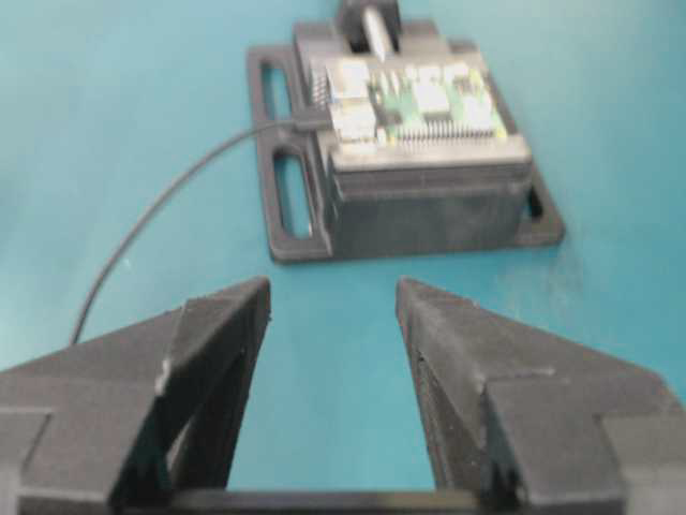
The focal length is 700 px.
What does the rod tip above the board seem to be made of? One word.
Metal
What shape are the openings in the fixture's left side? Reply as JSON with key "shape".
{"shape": "rounded slot"}
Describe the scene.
Two dark gripper fingers reach in from the bottom over a blue-green surface. Ahead of them is a dark fixture with slotted sides, holding a green circuit board. A thin dark cable runs from the left side of the board and curves down to the left.
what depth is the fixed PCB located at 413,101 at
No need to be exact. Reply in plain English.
The fixed PCB located at 413,101 sits 38 centimetres from the camera.
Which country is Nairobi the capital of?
Kenya
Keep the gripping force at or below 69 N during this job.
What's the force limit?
69 N
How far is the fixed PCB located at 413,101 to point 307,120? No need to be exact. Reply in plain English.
Straight-line distance, the fixed PCB located at 413,101 to point 307,120: 7 centimetres.
